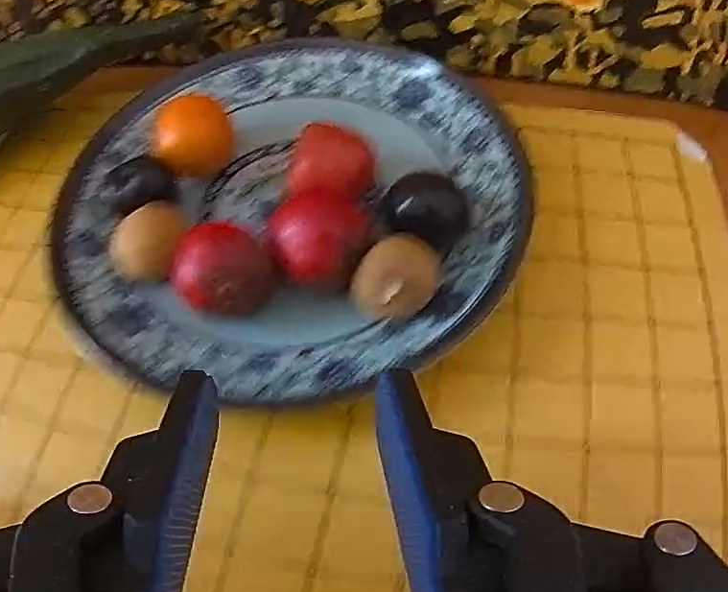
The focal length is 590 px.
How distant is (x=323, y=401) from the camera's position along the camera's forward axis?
15.5 centimetres

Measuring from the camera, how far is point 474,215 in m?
0.201

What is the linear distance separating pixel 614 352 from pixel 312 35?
0.196m

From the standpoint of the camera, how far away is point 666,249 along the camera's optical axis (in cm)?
19.8

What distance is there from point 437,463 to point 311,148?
127 millimetres

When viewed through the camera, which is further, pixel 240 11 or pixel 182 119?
pixel 240 11

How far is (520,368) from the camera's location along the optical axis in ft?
0.583

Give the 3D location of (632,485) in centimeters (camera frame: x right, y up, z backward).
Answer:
(7.9, -5.6, -15.4)

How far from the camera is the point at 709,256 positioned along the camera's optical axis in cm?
19.4

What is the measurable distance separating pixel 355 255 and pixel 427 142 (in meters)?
0.075

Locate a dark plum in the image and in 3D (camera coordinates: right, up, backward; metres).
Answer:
(141, 186), at (-0.078, 0.038, -0.193)

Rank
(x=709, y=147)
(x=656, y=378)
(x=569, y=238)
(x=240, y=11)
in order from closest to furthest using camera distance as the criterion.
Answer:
(x=656, y=378), (x=569, y=238), (x=709, y=147), (x=240, y=11)

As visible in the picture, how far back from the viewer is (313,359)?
17.5 cm

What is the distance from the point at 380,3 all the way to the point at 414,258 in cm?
14.1

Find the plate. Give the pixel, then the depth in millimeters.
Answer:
[481, 157], 212 millimeters

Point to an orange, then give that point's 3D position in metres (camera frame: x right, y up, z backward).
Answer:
(191, 135), at (-0.063, 0.058, -0.204)

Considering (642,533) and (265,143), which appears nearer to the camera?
(642,533)

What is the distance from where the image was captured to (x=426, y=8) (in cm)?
24.1

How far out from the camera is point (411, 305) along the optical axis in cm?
17.1

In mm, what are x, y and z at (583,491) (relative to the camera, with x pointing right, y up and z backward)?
(63, -57, -154)
